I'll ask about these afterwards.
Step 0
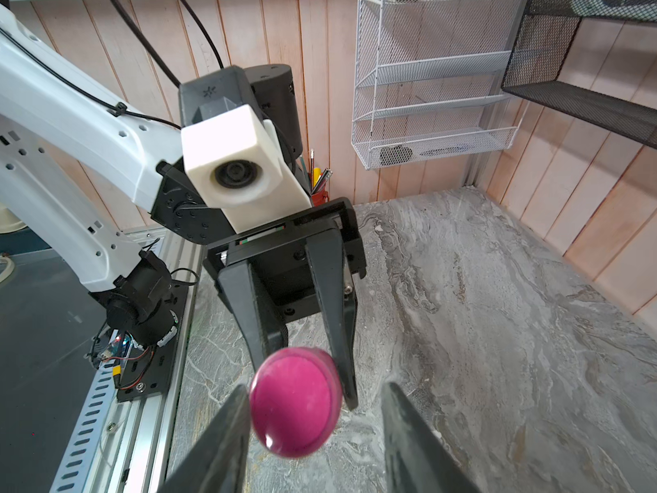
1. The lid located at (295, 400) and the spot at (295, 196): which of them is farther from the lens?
The spot at (295, 196) is the more distant one.
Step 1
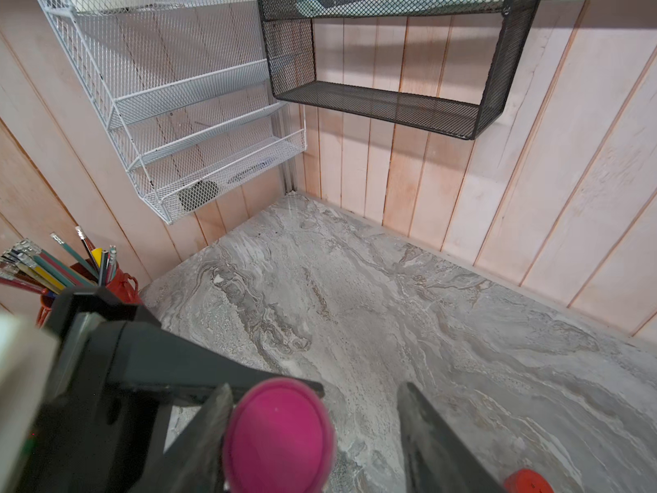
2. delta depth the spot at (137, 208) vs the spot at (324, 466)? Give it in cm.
43.8 centimeters, approximately.
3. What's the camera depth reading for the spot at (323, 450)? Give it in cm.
Its depth is about 8.5 centimeters.
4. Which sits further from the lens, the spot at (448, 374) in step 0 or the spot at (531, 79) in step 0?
The spot at (531, 79) in step 0 is further away.
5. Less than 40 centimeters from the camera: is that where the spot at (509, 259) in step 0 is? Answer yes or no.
No.
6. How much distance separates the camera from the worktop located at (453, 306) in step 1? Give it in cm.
About 45.8 centimeters.
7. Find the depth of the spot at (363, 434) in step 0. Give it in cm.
35.2 centimeters.
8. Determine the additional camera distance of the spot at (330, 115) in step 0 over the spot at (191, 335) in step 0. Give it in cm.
About 17.3 centimeters.
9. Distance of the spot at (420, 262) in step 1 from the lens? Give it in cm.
The depth is 53.3 centimeters.
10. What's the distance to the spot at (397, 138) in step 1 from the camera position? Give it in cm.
It's roughly 52.6 centimeters from the lens.
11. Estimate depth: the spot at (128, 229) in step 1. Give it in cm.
Estimated at 52.3 centimeters.
